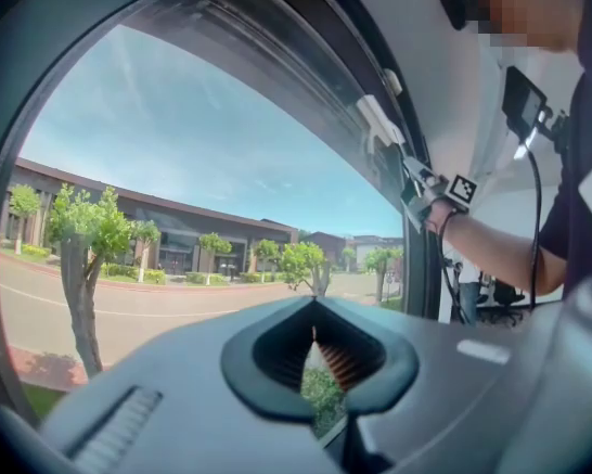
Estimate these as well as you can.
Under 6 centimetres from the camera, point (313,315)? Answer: Nope
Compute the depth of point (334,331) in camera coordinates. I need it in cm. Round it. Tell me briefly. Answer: It's about 9 centimetres away.
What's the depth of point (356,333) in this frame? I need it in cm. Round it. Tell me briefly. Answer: Maybe 7 centimetres.
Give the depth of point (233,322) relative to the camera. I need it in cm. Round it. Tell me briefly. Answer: Approximately 8 centimetres.
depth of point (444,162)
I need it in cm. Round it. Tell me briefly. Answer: 63 centimetres.
